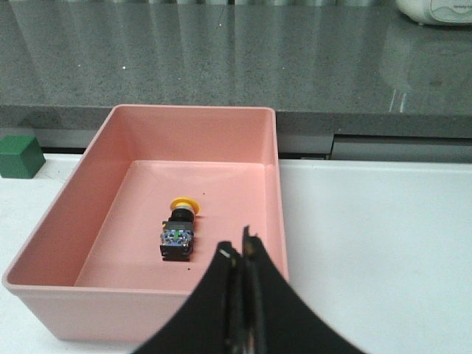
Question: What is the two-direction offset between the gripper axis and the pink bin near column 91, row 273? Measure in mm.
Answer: The gripper should go 172 millimeters left and 194 millimeters down.

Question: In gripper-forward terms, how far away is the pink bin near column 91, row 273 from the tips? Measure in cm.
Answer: Something like 25.9 centimeters.

